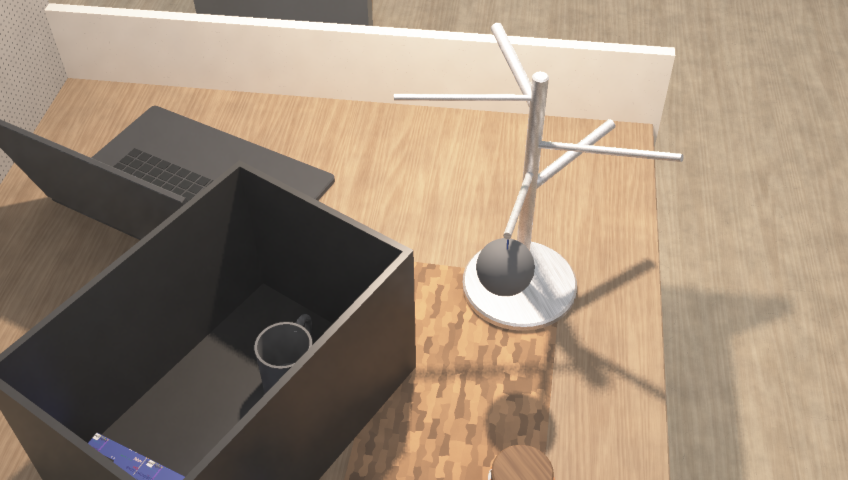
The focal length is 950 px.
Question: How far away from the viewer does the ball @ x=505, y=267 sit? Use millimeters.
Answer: 1047 millimeters

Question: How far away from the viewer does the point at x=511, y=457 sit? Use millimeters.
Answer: 1006 millimeters

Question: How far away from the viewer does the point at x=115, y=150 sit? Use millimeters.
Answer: 1480 millimeters

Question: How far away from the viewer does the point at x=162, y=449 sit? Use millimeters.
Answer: 1127 millimeters

